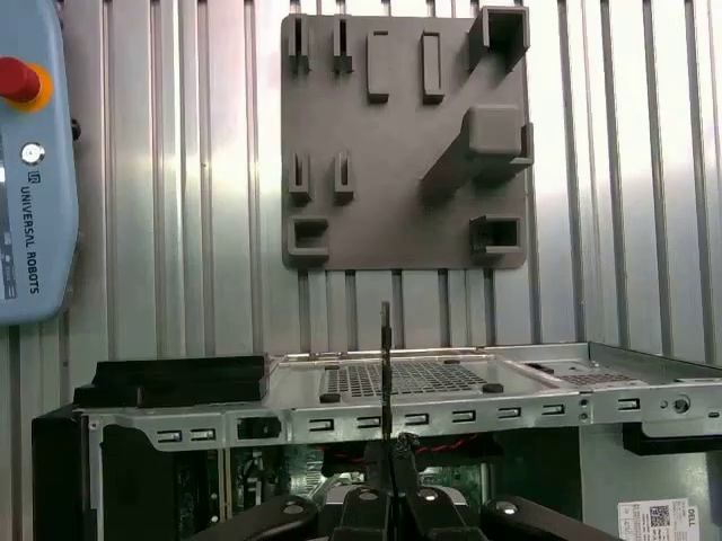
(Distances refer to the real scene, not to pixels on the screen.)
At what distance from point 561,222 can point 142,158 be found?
0.358m

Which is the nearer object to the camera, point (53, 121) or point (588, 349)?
point (53, 121)

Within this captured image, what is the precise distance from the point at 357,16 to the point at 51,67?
0.239m

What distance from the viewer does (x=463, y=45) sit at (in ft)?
1.243

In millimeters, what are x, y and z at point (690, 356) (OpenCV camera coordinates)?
(291, 70, 387)

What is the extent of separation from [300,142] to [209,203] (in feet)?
0.298

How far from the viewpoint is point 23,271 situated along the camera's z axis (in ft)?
1.062

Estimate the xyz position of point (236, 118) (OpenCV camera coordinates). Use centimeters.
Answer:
(-10.3, -13.2, 37.4)

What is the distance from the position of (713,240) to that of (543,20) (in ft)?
0.808

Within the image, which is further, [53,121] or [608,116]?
[608,116]

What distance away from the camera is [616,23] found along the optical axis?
394mm

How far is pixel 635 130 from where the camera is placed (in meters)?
0.391

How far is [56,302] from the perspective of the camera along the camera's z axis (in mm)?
327

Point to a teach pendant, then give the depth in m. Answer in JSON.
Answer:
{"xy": [34, 158], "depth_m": 0.324}

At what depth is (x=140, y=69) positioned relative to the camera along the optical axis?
37.1 centimetres

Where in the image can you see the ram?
[386,361]

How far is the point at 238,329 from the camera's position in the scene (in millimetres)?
364

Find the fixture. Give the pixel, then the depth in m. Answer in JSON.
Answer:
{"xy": [406, 135], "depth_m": 0.375}

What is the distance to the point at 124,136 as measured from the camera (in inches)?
14.49
